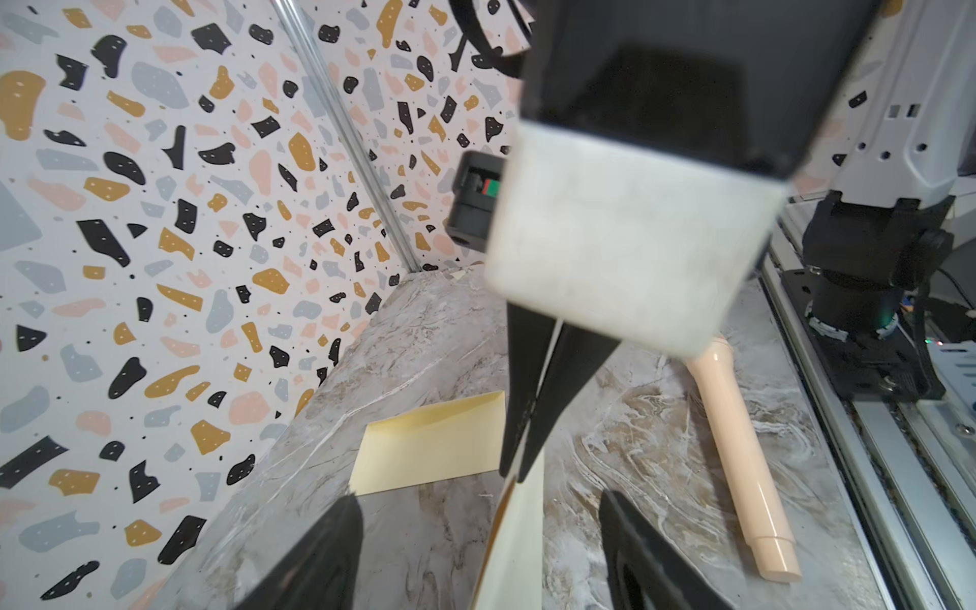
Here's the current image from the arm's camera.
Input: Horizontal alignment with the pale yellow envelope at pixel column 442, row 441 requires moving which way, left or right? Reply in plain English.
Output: Aligning the TCP with the pale yellow envelope at pixel column 442, row 441 requires a shift to the left.
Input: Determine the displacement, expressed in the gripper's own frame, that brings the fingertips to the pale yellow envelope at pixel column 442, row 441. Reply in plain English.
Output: In the end effector's own frame, reaching the pale yellow envelope at pixel column 442, row 441 takes a move of 4.7cm to the left, 24.8cm down and 27.8cm forward.
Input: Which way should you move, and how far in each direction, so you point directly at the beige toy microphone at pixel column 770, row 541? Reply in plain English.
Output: To center the beige toy microphone at pixel column 770, row 541 on the tool axis, the gripper moves 21.4cm to the right and 15.8cm down.
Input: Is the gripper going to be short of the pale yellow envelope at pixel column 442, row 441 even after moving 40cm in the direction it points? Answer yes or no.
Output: No
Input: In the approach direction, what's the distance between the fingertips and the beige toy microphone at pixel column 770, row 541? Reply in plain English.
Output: The remaining forward travel before the fingers are even with the beige toy microphone at pixel column 770, row 541 is 9.1cm.
